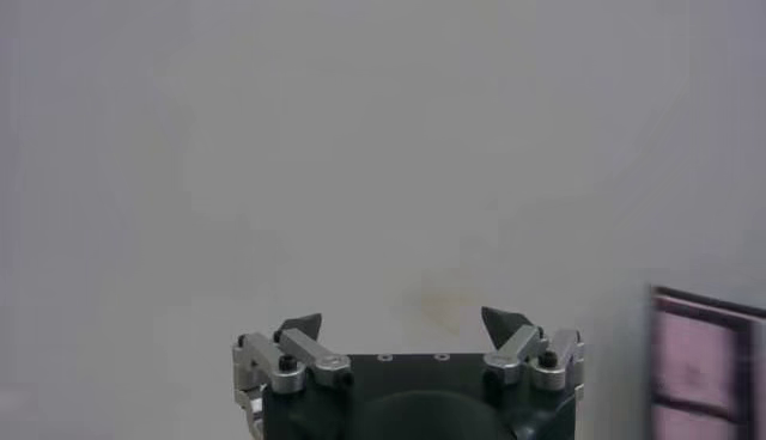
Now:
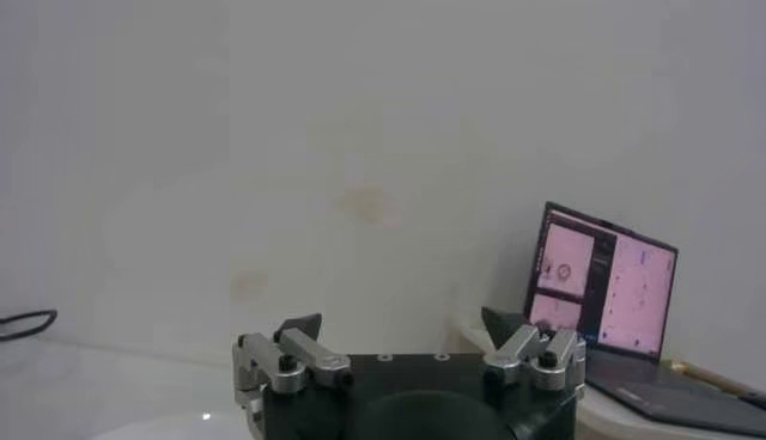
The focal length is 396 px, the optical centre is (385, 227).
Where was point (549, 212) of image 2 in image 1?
[656, 297]
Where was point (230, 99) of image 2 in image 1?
[288, 209]
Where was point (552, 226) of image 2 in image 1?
[666, 316]
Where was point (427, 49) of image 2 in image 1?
[486, 135]
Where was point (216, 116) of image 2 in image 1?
[275, 227]
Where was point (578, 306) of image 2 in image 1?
[730, 424]
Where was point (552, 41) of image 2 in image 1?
[624, 107]
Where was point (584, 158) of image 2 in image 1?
[690, 228]
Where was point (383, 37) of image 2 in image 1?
[438, 130]
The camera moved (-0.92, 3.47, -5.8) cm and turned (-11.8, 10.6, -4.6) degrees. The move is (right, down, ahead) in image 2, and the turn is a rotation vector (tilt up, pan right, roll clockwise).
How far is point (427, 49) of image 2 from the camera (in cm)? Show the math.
Match in image 1: (486, 135)
Lens distortion: small
Corrected for the turn = (486, 135) rotated by (11.8, -10.6, 4.6) degrees = (425, 54)
Parallax in y = 54 − 49 = 5 px, too small to triangulate
Depth ≈ 72.0 cm
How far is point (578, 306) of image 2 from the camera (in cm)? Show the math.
Match in image 1: (730, 424)
Lens distortion: small
Corrected for the turn = (730, 424) rotated by (11.8, -10.6, 4.6) degrees = (589, 333)
Parallax in y = 333 − 306 = 27 px
Pixels from centre = 333 − 227 = 106 px
Depth = (focal length × move down − pixels from centre × move ahead) / parallax = (396 × 3.47 − 106 × (-5.8)) / 27 = (1374.12 − (-614.8)) / 27 = 1988.92 / 27 = 73.7 cm
